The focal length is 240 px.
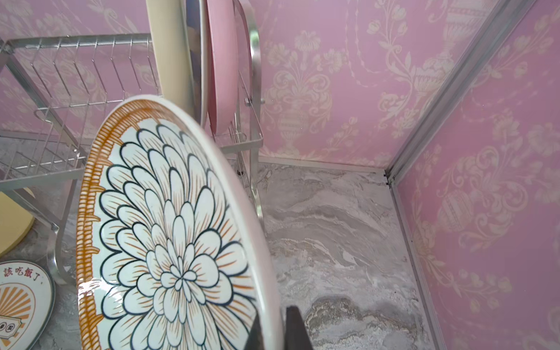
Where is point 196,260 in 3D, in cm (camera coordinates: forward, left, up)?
(14.4, 5.1, -4.9)

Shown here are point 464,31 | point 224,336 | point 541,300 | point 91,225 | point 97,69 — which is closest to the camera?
point 224,336

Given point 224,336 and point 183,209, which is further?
point 183,209

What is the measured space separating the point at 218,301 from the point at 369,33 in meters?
0.512

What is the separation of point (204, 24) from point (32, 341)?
1.769ft

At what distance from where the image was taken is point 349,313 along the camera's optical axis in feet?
1.565

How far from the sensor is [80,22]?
47.9cm

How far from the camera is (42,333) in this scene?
40.0 centimetres

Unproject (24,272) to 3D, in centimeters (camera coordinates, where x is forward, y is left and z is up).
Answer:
(44.3, 48.4, -17.4)

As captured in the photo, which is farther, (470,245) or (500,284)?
(470,245)

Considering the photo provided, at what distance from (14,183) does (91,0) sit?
406mm

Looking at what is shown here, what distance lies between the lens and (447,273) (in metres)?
0.522

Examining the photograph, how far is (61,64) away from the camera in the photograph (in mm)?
543

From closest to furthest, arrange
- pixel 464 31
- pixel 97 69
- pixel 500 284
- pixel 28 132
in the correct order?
pixel 500 284
pixel 464 31
pixel 97 69
pixel 28 132

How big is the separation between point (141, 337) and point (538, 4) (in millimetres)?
666

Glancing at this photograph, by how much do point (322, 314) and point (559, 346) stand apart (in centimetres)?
32.7

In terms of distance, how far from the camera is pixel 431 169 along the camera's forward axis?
603 mm

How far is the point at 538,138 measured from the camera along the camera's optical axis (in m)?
0.377

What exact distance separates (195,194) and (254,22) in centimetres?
22.0

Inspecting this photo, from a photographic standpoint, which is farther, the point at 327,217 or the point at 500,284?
the point at 327,217

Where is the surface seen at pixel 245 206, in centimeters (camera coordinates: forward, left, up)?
(7.8, 1.1, -1.0)

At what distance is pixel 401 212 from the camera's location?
0.641m

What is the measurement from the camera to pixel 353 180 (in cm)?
69.0
